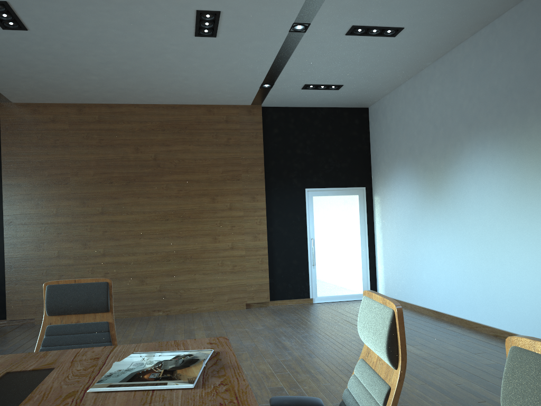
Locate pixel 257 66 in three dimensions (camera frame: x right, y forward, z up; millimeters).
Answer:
(-190, 6610, 2234)

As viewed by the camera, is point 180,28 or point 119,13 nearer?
point 119,13

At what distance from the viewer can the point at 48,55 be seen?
5925 millimetres

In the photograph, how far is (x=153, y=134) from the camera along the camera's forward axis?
824 cm

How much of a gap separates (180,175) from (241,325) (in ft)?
9.71

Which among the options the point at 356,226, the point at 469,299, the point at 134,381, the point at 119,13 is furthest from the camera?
the point at 356,226

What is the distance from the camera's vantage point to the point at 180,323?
7309 mm

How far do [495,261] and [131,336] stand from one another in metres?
4.85

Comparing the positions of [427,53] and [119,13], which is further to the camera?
[427,53]

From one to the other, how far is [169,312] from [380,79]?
5255 mm

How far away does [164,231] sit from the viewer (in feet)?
27.0

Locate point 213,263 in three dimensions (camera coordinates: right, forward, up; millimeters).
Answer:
(-1017, 8380, -686)

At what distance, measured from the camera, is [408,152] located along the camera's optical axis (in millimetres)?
7614

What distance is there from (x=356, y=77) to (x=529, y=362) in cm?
694

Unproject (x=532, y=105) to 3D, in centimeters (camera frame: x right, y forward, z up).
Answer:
(275, 492, 125)

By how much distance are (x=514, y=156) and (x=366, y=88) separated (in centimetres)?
324

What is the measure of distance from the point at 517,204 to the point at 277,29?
337cm

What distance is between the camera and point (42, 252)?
785cm

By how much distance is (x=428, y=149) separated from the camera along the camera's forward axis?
6988 mm

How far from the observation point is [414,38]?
19.3 ft

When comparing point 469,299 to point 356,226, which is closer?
point 469,299

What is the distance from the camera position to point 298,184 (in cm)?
881

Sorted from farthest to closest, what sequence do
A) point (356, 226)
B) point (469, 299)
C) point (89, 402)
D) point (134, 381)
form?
point (356, 226) > point (469, 299) > point (134, 381) > point (89, 402)
